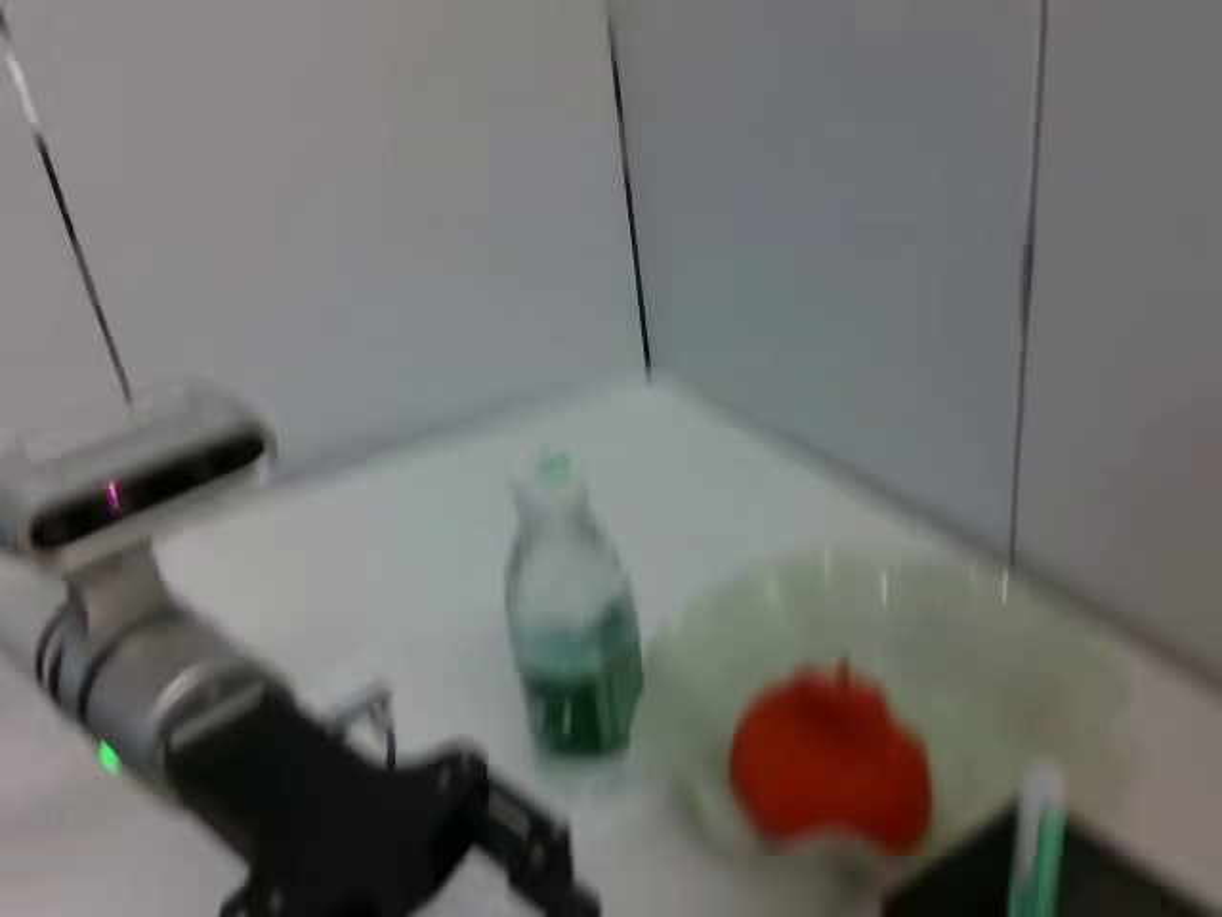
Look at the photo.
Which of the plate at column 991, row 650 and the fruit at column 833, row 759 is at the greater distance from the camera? the plate
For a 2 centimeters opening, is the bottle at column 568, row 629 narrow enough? no
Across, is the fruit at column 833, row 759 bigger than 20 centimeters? no
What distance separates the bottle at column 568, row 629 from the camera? 50.8 centimeters
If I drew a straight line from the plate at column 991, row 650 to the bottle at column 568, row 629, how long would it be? 22.0 centimeters
